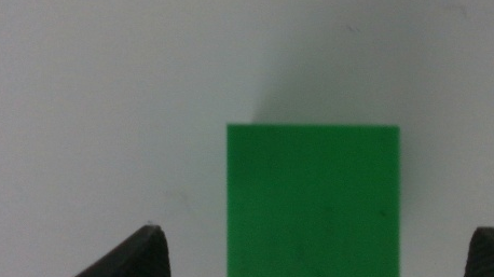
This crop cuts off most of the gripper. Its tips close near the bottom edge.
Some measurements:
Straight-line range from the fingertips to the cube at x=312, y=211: 1.9 cm.
